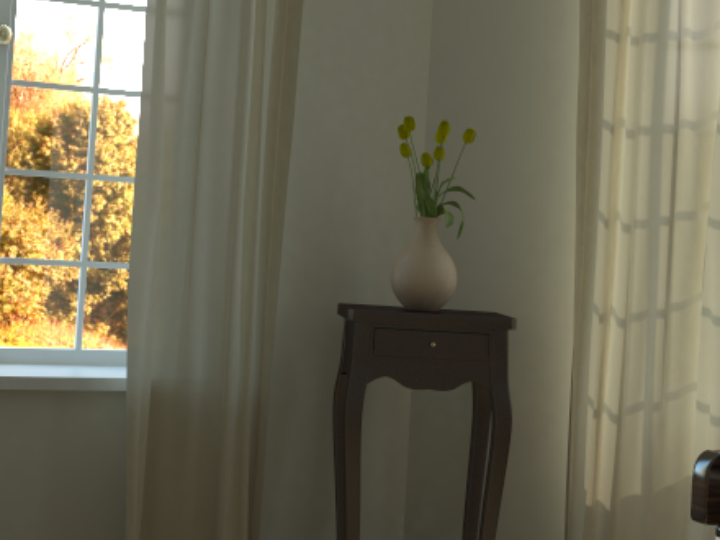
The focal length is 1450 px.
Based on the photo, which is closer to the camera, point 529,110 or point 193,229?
point 193,229

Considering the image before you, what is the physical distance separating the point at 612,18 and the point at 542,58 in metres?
0.32

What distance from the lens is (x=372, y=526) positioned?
4.97 meters

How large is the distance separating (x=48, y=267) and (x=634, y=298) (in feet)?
6.16

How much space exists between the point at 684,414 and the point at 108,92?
6.96ft

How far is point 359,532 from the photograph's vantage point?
4.50m

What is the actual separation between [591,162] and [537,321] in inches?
22.3

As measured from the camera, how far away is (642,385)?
461 cm

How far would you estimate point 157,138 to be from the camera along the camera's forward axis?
4.36 meters

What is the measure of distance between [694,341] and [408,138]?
114 cm

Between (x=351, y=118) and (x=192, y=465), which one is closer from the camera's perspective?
(x=192, y=465)

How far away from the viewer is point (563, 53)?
190 inches

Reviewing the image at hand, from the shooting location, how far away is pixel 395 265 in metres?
4.61

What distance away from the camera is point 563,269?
15.9ft

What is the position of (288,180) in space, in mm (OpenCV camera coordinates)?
(-234, -293, 4758)

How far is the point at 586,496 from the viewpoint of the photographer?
462cm

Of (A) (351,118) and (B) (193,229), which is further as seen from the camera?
(A) (351,118)

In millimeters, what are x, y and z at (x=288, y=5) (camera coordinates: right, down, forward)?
(-224, -837, 4547)

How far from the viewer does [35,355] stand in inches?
185

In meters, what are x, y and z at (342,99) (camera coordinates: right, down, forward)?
(-0.06, -0.57, 4.83)

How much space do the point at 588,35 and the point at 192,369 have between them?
64.5 inches
